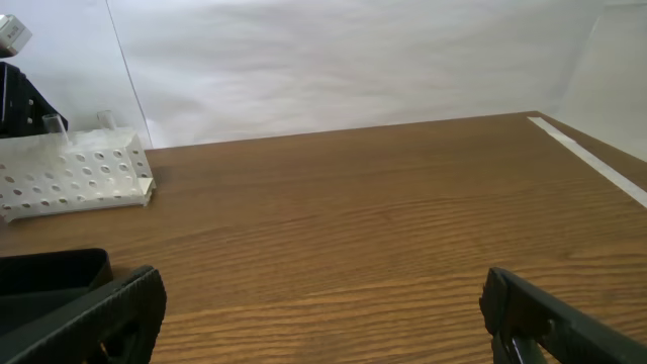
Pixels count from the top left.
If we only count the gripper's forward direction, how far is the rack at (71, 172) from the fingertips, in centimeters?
Close to 29 cm.
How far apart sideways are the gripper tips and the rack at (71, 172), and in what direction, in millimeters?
I'd say 322 mm to the left.
